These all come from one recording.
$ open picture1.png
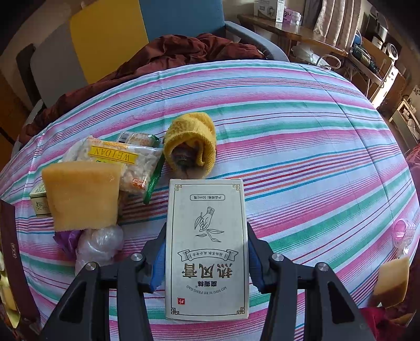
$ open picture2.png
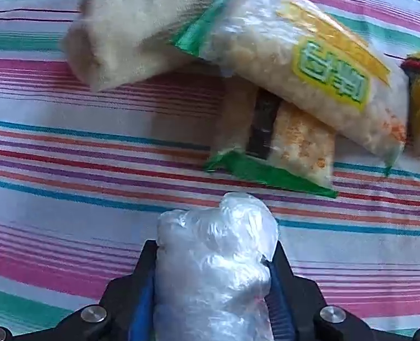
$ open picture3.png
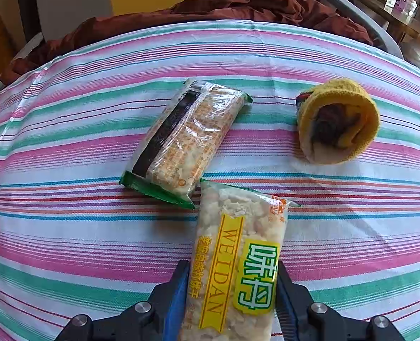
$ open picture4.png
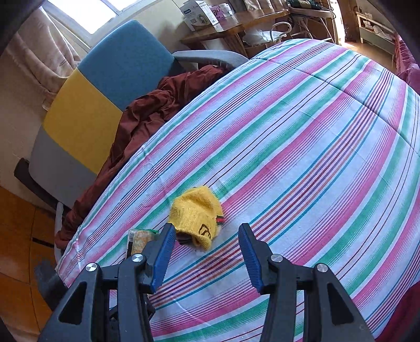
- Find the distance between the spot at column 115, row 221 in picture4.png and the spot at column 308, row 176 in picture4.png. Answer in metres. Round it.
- Looks like 0.33 metres.
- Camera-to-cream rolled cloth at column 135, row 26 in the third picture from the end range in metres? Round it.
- It's 0.12 metres away.
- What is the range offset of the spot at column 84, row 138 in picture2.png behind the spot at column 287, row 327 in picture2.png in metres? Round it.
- The spot at column 84, row 138 in picture2.png sits 0.06 metres further back.
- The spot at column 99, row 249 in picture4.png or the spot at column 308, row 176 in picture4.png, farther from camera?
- Farther: the spot at column 99, row 249 in picture4.png
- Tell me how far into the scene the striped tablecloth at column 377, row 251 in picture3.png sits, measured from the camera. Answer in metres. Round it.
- Somewhere near 0.11 metres.
